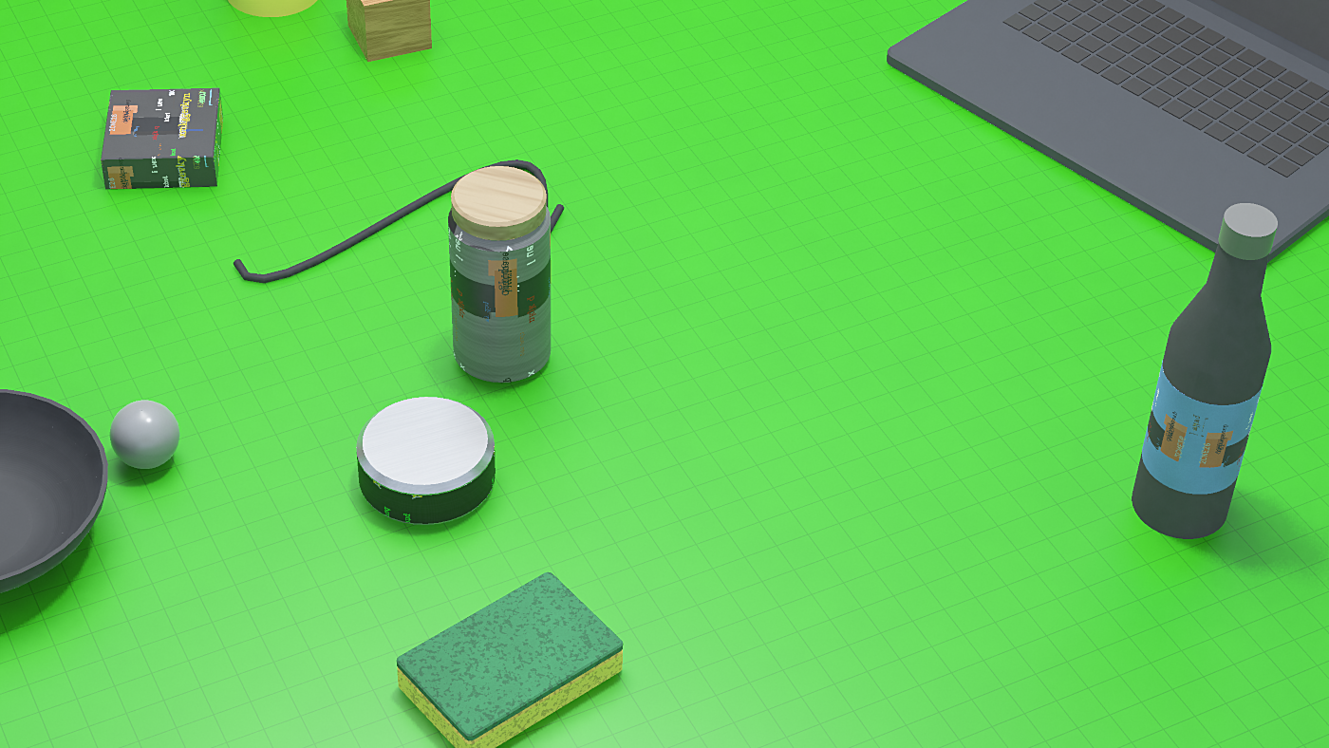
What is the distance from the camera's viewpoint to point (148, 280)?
1.66 m

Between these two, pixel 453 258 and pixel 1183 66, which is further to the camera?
pixel 1183 66

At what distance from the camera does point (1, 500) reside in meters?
1.50

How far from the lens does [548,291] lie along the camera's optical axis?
1.56m

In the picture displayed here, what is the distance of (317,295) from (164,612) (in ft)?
0.96

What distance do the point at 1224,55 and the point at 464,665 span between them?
2.720 ft

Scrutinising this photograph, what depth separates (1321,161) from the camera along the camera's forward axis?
5.809 feet

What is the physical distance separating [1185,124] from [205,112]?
0.71 meters

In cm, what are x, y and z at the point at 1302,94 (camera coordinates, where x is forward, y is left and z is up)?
(183.0, -47.9, 21.0)

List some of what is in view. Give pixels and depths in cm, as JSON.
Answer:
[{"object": "jar", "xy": [500, 273], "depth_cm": 152.1}]

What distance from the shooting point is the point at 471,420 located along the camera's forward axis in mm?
1516

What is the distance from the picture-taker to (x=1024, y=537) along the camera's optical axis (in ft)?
4.94

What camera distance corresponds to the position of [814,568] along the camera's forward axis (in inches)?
58.33

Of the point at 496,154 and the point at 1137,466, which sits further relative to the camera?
the point at 496,154

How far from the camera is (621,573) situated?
1473 millimetres

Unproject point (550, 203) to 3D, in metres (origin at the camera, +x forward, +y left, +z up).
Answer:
(1.729, 0.081, 0.121)

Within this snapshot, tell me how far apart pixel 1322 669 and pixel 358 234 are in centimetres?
70.5

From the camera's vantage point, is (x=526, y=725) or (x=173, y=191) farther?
(x=173, y=191)
